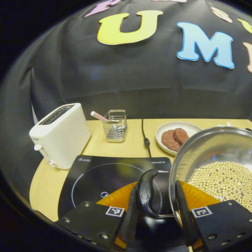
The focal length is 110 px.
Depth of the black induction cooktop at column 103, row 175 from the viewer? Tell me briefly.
Maybe 24.1 cm.
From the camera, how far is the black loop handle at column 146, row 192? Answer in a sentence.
Its depth is about 10.0 cm.
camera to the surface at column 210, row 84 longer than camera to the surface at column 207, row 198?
yes
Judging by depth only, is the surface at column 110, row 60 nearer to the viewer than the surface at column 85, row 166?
no
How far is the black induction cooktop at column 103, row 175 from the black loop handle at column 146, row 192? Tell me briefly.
16.7 cm
